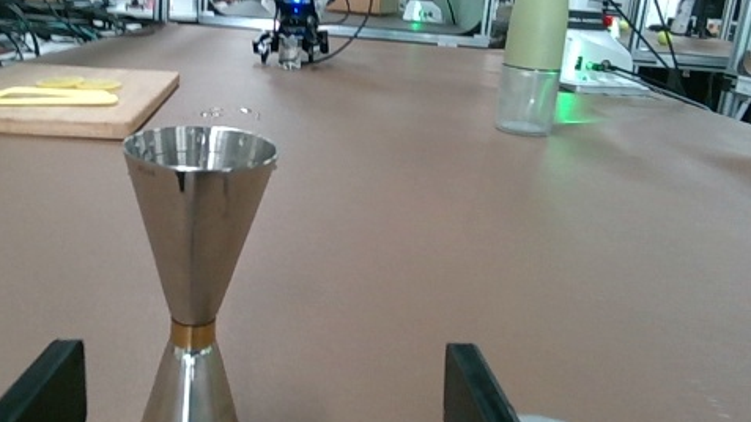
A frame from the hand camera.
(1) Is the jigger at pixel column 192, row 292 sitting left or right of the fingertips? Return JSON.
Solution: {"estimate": "left"}
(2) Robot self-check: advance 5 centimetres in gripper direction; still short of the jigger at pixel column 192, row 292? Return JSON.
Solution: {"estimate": false}
